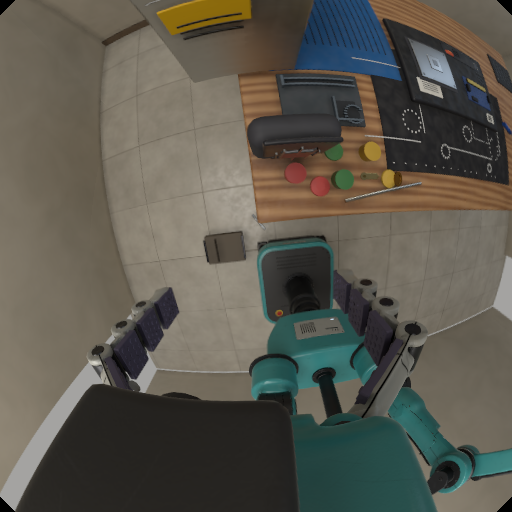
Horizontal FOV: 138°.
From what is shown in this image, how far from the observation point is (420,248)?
142.1cm

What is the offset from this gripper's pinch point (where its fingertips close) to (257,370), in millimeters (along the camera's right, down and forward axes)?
(8, 333, 452)

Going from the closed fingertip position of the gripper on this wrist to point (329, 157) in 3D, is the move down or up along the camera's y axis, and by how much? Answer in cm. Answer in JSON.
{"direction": "up", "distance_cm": 33.6}

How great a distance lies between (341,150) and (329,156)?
4.8cm

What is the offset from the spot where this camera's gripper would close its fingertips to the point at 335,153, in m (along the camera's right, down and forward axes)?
(0.253, -0.349, 0.433)

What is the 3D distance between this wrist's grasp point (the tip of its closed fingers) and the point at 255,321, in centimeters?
159.3

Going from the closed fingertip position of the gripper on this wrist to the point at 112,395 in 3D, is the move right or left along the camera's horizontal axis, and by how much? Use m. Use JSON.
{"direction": "left", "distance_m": 0.017}

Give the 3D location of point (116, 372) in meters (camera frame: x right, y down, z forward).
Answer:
(-0.058, 0.048, 0.065)

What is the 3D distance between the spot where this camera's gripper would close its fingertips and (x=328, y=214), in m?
0.584

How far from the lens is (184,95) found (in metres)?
1.131

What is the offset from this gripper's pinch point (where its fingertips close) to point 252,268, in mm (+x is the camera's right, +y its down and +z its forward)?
(-22, 63, 1368)

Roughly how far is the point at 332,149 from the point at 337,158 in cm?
3.3

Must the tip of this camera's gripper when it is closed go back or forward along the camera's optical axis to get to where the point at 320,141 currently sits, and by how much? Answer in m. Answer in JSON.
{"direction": "forward", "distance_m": 0.201}

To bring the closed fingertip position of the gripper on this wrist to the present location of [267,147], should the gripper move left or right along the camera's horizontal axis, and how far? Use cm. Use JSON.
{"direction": "right", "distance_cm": 2.5}

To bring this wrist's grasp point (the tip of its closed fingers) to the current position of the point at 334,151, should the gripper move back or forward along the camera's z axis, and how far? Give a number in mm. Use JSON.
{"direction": "forward", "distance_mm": 431}

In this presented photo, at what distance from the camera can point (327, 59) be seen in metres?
0.472

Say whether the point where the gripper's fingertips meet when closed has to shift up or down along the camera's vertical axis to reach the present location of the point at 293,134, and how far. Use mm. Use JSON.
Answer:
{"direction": "up", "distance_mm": 282}

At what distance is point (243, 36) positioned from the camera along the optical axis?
1.030 feet

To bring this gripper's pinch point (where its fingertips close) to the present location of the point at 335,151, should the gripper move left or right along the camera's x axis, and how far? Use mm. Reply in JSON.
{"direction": "right", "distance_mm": 253}
